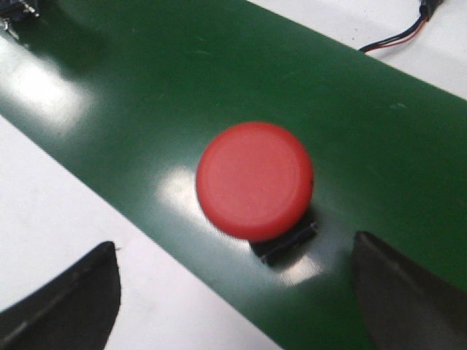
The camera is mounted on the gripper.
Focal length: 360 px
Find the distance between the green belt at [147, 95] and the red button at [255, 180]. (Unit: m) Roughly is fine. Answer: Around 0.13m, point to point.
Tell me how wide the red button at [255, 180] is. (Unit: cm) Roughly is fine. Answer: I'd put it at 4cm.
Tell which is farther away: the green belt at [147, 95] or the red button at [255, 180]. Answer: The green belt is further.
